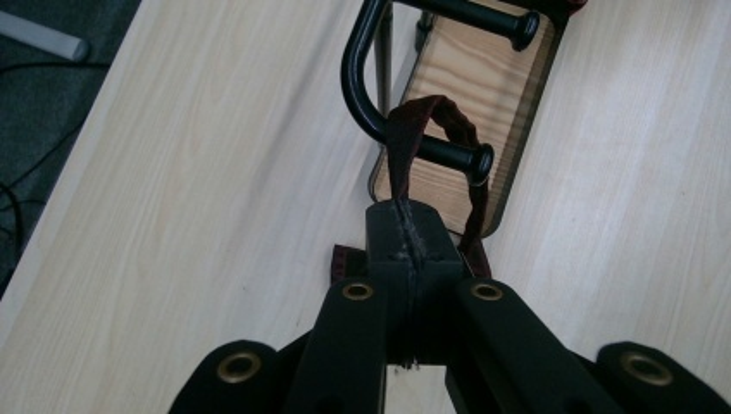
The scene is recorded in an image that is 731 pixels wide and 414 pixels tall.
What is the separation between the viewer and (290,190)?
0.31 m

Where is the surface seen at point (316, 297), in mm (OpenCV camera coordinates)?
(-40, 72, 301)

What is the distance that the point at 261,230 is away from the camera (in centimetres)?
31.3

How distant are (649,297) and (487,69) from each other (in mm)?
212

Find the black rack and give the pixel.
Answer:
(366, 78)

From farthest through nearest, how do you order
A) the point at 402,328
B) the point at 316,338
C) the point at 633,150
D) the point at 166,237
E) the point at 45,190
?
1. the point at 45,190
2. the point at 166,237
3. the point at 633,150
4. the point at 402,328
5. the point at 316,338

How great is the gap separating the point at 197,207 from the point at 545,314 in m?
0.29

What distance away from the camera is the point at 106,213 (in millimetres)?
330

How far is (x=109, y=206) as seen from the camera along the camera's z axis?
33.0 cm

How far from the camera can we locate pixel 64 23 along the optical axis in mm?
1240

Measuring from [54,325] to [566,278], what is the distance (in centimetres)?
42.7

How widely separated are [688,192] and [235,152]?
36.2 cm

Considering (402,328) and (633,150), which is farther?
(633,150)

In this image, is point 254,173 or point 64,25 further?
point 64,25

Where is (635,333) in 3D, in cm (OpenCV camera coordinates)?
(19.9, 9.3, 27.3)

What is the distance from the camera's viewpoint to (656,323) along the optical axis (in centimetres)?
27.3

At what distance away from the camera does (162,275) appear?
0.32 m

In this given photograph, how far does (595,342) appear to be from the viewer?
27.6 centimetres
